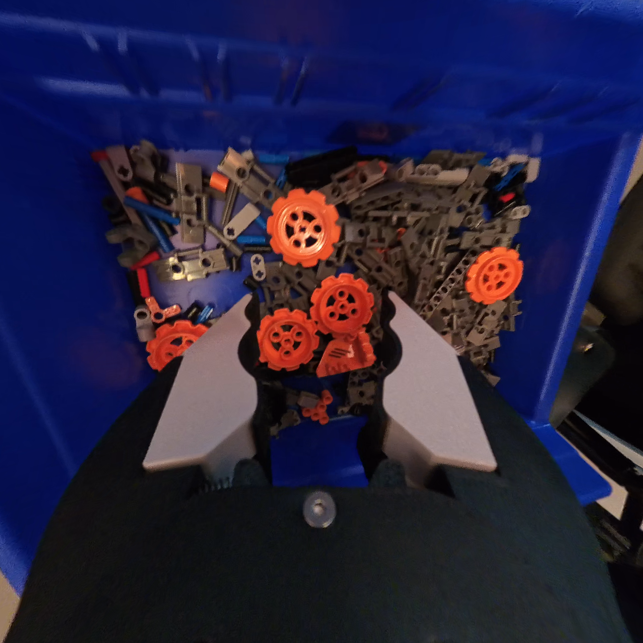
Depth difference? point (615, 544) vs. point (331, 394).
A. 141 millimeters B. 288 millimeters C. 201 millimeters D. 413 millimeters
A
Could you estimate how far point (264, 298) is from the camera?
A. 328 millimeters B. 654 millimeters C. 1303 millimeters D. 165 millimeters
D
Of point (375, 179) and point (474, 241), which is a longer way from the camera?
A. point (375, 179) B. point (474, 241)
B
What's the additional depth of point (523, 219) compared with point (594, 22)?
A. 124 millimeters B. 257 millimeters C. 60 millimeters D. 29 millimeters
A
